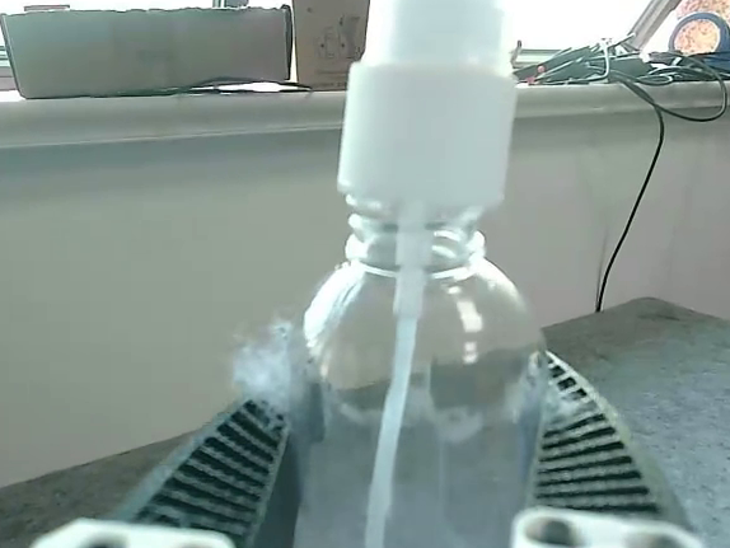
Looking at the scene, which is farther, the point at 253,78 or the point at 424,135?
the point at 253,78

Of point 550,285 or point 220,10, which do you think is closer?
point 220,10

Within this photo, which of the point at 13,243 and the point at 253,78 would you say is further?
the point at 253,78

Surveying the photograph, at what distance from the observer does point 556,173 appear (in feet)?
2.117

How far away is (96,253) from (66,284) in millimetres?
30

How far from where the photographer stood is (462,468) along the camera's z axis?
0.101 meters

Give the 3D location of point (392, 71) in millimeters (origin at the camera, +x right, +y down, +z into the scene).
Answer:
(4, -33, 94)

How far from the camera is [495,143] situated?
0.318 ft

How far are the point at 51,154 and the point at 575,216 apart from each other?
54.1 centimetres

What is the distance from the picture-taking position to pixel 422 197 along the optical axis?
9.5 cm

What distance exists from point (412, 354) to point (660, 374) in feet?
1.483

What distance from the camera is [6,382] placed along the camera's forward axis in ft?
1.331

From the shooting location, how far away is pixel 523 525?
7.7 centimetres

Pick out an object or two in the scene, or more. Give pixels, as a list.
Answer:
- clear bottle (412, 397)

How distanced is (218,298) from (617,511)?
1.384 ft

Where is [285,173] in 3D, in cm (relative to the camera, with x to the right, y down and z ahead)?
(-6.7, -8.5, 48.4)

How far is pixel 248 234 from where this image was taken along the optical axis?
0.478 metres

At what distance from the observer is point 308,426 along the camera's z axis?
0.346ft
